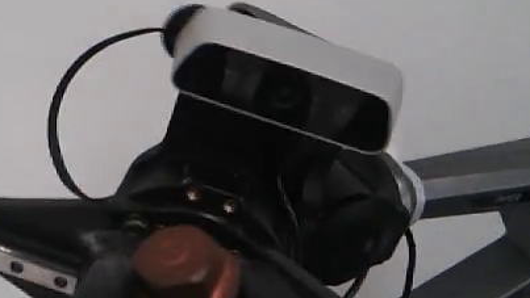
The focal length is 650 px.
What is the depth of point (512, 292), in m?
0.353
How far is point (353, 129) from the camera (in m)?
0.206
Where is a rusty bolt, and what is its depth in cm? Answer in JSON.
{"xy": [190, 275], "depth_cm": 10.1}
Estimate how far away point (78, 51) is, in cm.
65.4
